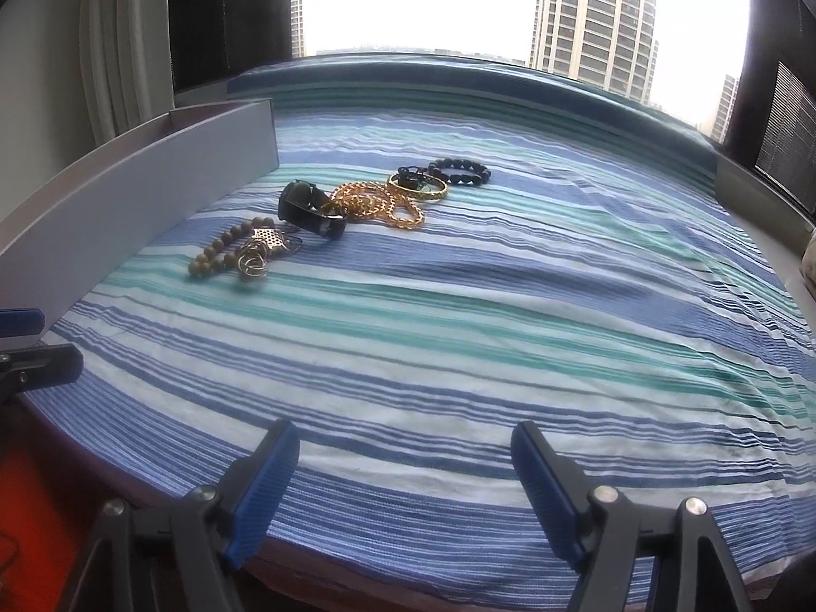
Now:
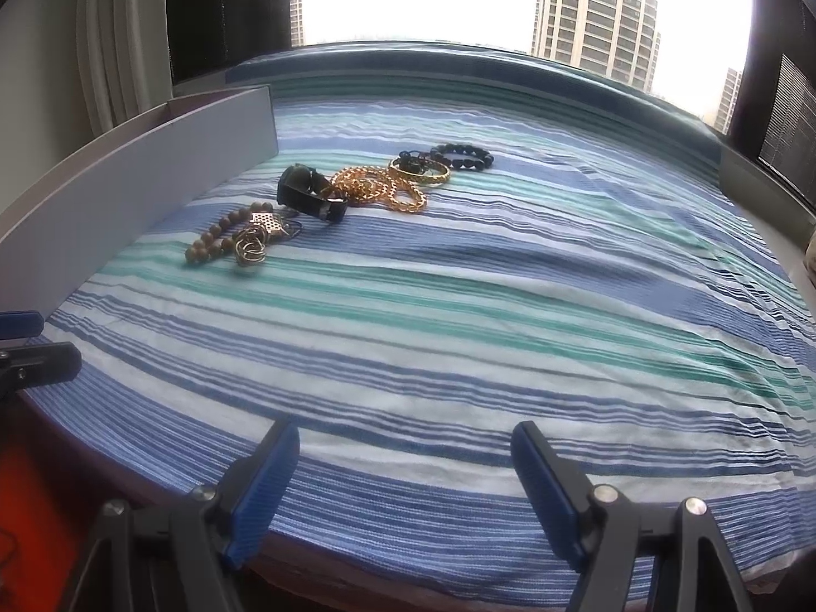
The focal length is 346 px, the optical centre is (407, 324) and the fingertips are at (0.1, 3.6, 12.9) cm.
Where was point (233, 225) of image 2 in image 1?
[235, 239]
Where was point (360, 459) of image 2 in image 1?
[359, 471]
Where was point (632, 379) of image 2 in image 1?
[624, 392]
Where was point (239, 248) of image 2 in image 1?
[241, 263]
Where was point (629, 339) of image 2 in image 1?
[621, 353]
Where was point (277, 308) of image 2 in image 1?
[279, 323]
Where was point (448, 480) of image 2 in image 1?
[443, 491]
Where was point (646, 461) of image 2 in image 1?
[636, 472]
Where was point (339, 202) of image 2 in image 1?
[338, 219]
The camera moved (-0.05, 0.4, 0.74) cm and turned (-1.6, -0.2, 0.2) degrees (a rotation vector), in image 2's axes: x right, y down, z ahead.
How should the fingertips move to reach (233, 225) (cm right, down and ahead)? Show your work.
Match in image 1: (235, 239)
Lens distortion: too large to triangulate
Depth by eye ≈ 27.2 cm
Right of the camera ≈ -15.5 cm
Down from the camera ≈ -8.9 cm
Offset = (right, down, depth) - fingertips = (-15.5, -8.9, 27.2) - (0.1, 3.6, 12.9) = (-15.6, -12.5, 14.3) cm
Between the fingers? no
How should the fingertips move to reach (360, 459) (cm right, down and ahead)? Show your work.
Match in image 1: (359, 471)
Lens distortion: small
With the camera's turn undone = (359, 471) rotated by (1.6, 0.2, -0.2) degrees = (361, 460)
Shift in x = 361 - 360 = 1 px, too small to triangulate
Depth by eye ≈ 14.3 cm
Right of the camera ≈ -2.1 cm
Down from the camera ≈ 6.0 cm
Offset = (right, down, depth) - fingertips = (-2.1, 6.0, 14.3) - (0.1, 3.6, 12.9) = (-2.2, 2.4, 1.4) cm
Between the fingers? no
